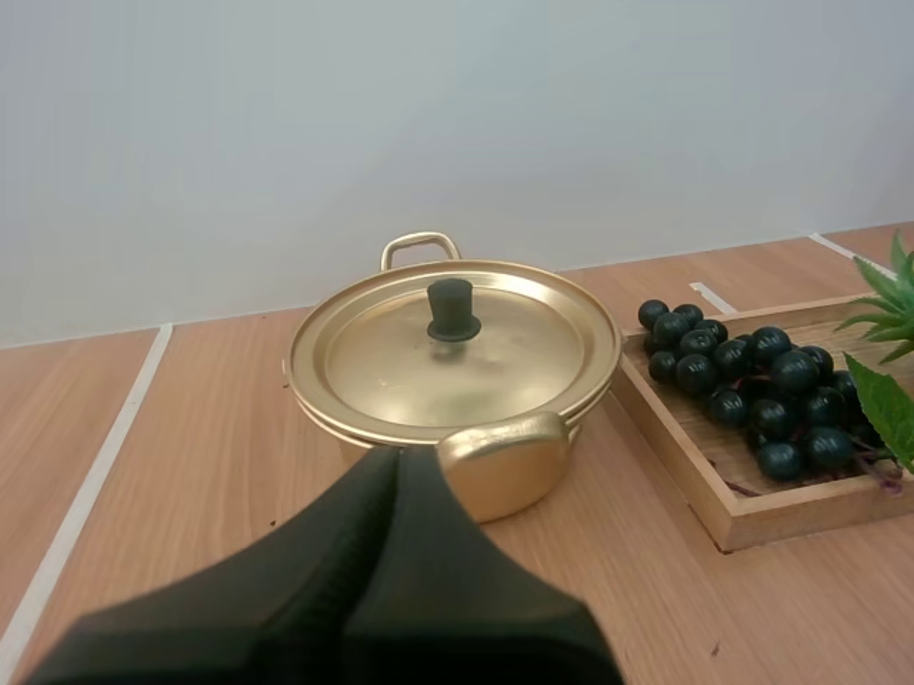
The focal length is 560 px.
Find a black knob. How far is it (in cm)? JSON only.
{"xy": [454, 324], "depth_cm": 28.1}
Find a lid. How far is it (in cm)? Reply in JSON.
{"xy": [423, 353], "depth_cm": 27.7}
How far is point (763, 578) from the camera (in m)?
0.244
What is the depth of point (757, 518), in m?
0.249
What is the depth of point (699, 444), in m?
0.305
